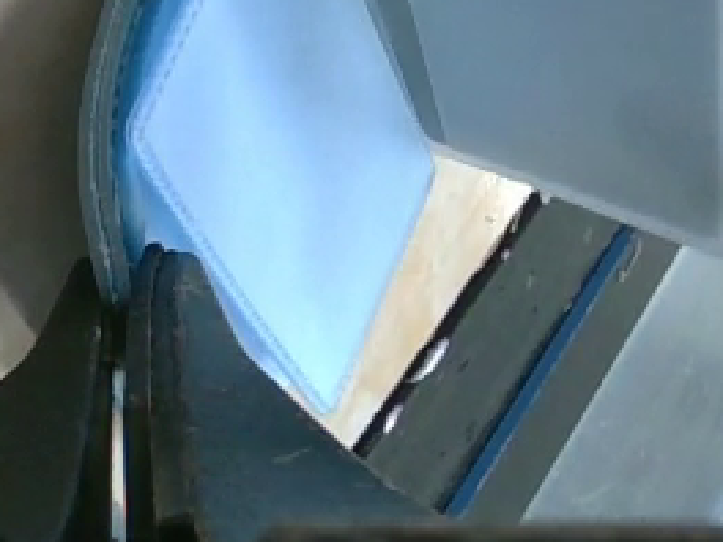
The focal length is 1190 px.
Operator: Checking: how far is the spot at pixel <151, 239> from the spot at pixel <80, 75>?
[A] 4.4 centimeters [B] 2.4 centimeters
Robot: [B]
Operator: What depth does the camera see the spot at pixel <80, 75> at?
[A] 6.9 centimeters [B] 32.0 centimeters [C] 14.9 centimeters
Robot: [C]
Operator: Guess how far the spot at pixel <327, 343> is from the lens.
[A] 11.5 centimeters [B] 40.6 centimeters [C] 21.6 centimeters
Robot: [C]
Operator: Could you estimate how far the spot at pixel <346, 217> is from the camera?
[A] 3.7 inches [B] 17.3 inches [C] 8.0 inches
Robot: [C]
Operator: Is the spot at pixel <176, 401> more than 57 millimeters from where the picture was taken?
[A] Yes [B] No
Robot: [A]
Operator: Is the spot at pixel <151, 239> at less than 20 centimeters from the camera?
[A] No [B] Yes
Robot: [B]
